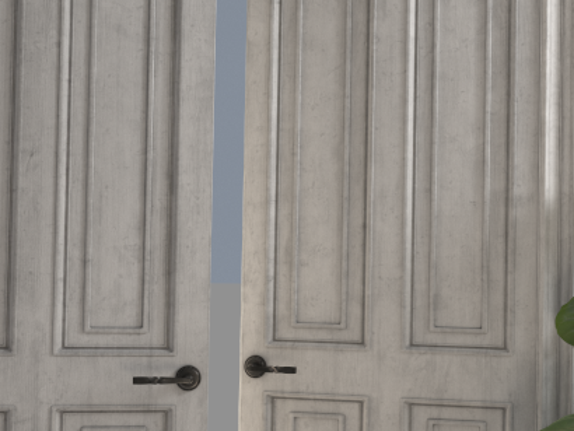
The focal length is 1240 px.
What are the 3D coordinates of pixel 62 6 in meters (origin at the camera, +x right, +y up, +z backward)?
(-0.70, 0.66, -3.95)

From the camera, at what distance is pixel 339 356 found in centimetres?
426

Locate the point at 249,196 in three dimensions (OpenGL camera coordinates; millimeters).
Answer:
(-128, 66, -4381)

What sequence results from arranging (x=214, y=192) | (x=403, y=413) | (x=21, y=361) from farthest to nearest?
(x=214, y=192)
(x=403, y=413)
(x=21, y=361)

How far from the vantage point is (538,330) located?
4040 mm

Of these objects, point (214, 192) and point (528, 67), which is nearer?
point (528, 67)

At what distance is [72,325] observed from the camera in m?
3.96

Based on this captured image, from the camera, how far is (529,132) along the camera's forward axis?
4080 millimetres

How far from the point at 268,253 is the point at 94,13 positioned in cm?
102

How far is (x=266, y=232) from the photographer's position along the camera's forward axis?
4.35 metres

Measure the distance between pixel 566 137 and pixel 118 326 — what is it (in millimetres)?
1573

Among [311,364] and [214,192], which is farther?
[214,192]

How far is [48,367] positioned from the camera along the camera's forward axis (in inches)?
155

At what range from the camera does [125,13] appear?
13.1ft

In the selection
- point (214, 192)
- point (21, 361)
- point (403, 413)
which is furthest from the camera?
point (214, 192)

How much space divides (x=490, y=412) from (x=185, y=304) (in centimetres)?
108

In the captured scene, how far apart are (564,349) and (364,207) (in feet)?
2.73

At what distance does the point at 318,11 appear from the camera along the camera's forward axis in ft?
14.2

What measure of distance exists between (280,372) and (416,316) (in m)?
0.50

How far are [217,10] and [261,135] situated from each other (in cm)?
4030

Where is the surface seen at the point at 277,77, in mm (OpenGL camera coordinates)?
(-30, 485, -4383)

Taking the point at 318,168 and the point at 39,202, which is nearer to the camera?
the point at 39,202

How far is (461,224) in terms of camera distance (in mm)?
4161
